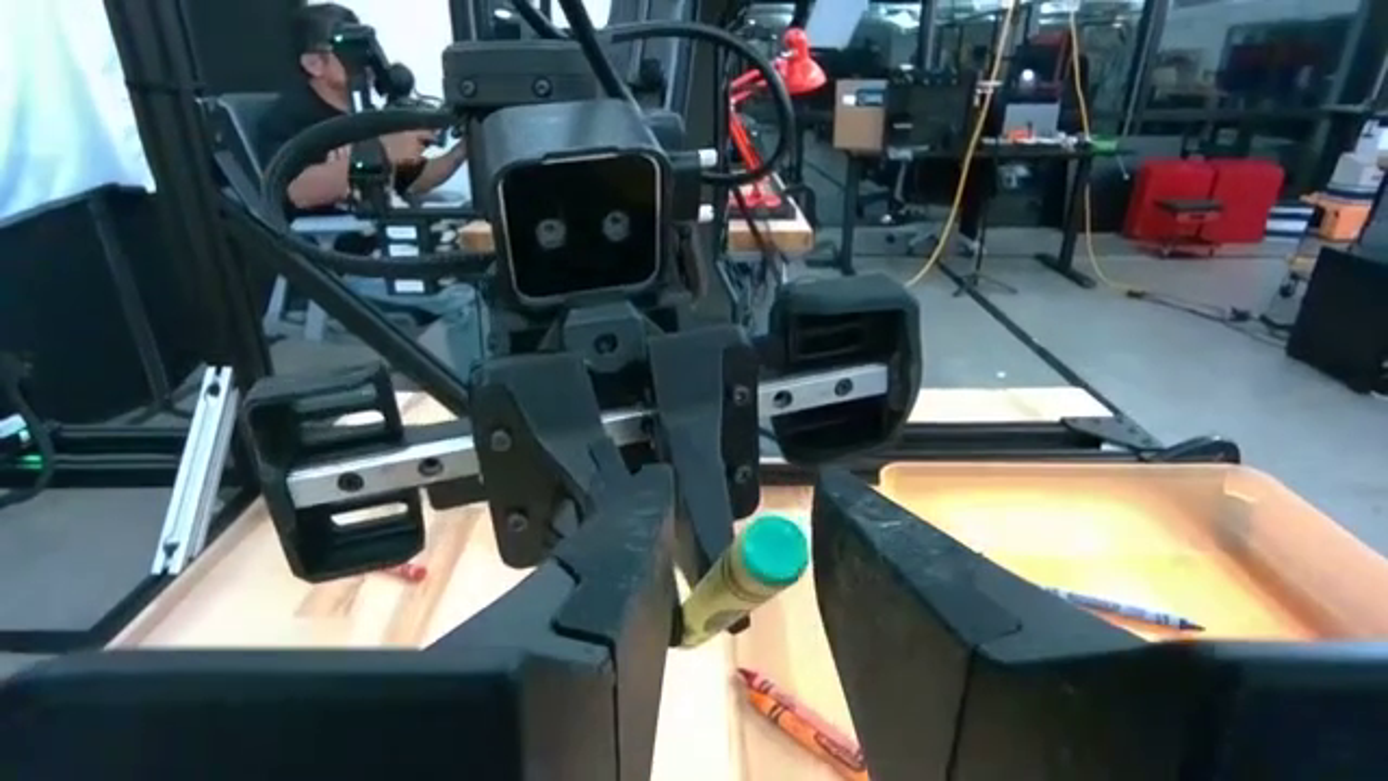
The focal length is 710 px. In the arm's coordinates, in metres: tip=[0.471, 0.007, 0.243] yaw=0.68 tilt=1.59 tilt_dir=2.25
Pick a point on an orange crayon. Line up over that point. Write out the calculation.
Orange crayon: at (792, 717)
Going straight down, the gripper lands: below the picture
Error right in the picture ≈ 0.041 m
Error up in the picture ≈ 0.188 m
Picture right, in the arm's axes = (cos(yaw), sin(yaw)) = (cos(0.68), sin(0.68)) = (0.778, 0.629)
Picture up, in the arm's axes = (-sin(yaw), cos(yaw)) = (-0.629, 0.778)
Move = error right · picture right + error up · picture up = 0.041 · (0.778, 0.629) + 0.188 · (-0.629, 0.778) = (-0.086, 0.172) m
New position = tip + move = (0.471, 0.007) + (-0.086, 0.172) = (0.385, 0.179) m
Distance to move = √((-0.086)² + 0.172²) = 0.192 m
Lined up before moving (within 0.02 m)? 0.192 ≥ 0.02, so no
